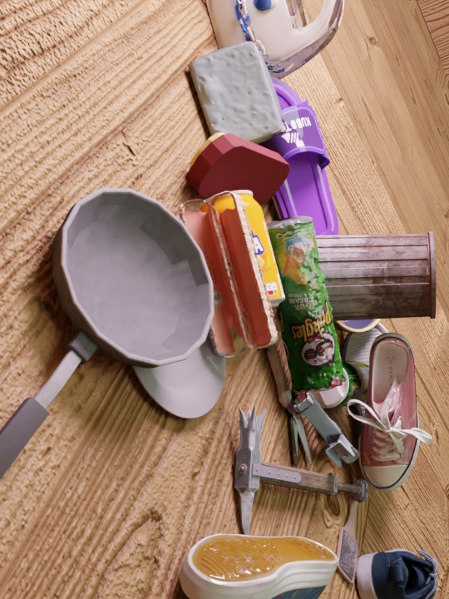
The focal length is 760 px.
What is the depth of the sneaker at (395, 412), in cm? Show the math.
Opposite edges: (374, 341), (405, 481)
Physical size across the view: about 19.9 cm
Size in the image = sqrt((405 - 374)^2 + (481 - 341)^2) = 143 px
Distance = focal length * physical size / size in the image = 760 * 19.9 / 143 = 105.8 cm
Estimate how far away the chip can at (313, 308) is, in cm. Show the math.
Opposite edges: (287, 218), (321, 392)
Physical size across the view: about 22.7 cm
Size in the image = sqrt((321 - 287)^2 + (392 - 218)^2) = 177 px
Distance = focal length * physical size / size in the image = 760 * 22.7 / 177 = 97.5 cm
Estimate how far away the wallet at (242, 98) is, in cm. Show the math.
Opposite edges: (226, 47), (258, 143)
Physical size across the view: about 13.5 cm
Size in the image = sqrt((258 - 226)^2 + (143 - 47)^2) = 101 px
Distance = focal length * physical size / size in the image = 760 * 13.5 / 101 = 101.6 cm
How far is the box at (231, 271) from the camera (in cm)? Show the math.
Opposite edges: (217, 193), (257, 349)
Physical size across the view: about 18.2 cm
Size in the image = sqrt((257 - 217)^2 + (349 - 193)^2) = 161 px
Distance = focal length * physical size / size in the image = 760 * 18.2 / 161 = 85.9 cm
